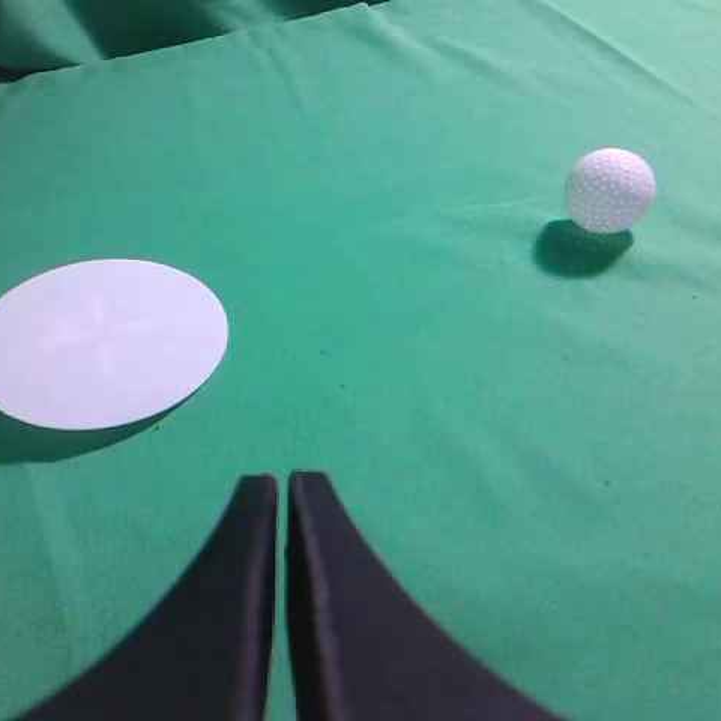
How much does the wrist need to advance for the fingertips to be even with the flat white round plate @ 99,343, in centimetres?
22.2 centimetres
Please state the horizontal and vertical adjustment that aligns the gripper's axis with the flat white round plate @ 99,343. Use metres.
left by 0.085 metres, down by 0.056 metres
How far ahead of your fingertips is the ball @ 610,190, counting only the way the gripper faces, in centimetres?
25.0 centimetres
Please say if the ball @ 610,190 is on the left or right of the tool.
right
